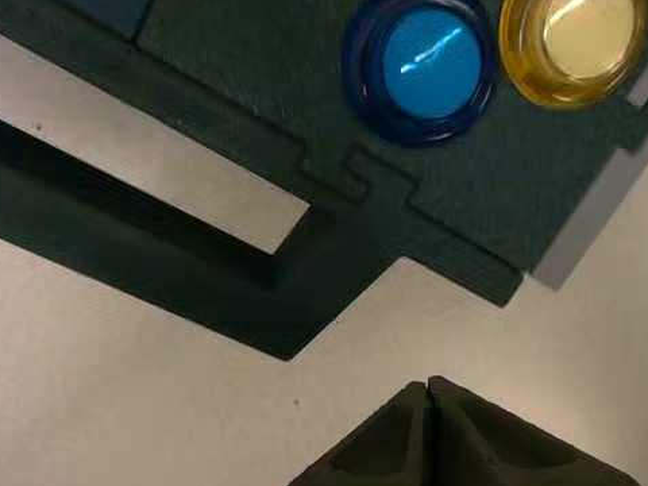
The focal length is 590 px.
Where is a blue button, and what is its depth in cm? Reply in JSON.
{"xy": [431, 57], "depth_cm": 11.3}
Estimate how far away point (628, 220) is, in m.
0.245
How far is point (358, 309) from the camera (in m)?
0.236
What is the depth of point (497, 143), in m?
0.131
